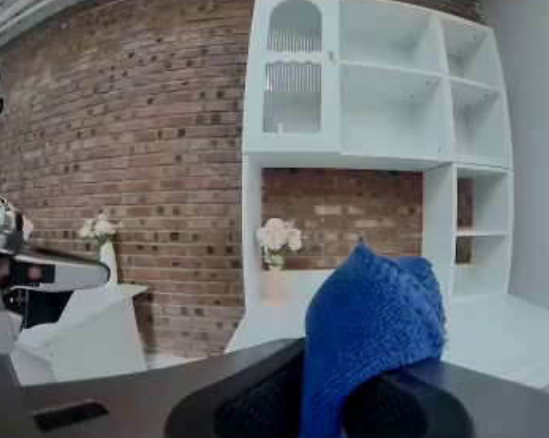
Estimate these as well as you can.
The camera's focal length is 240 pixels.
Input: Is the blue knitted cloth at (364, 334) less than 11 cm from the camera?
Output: Yes.
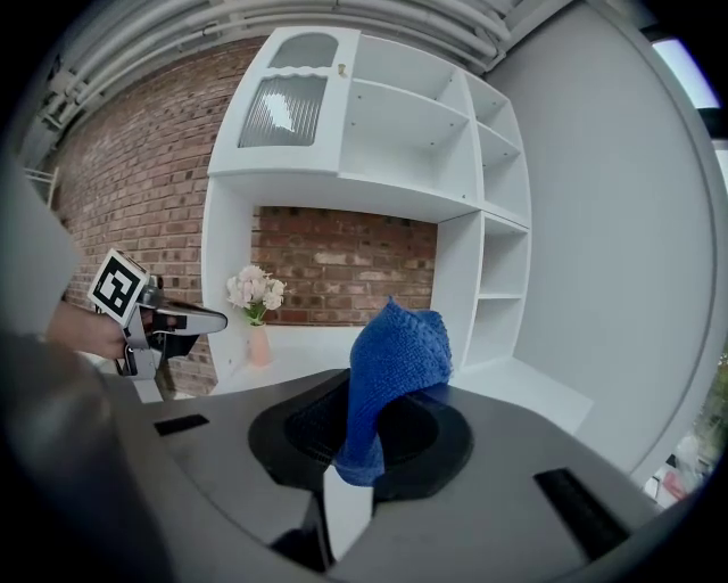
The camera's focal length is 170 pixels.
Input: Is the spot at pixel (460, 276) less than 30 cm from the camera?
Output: No.
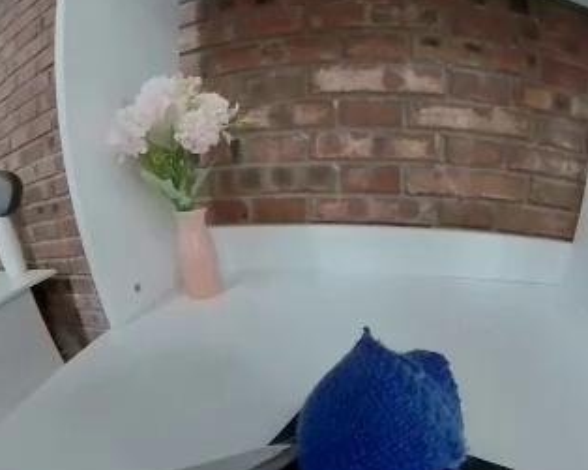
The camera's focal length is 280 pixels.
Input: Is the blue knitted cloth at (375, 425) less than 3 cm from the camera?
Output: No.
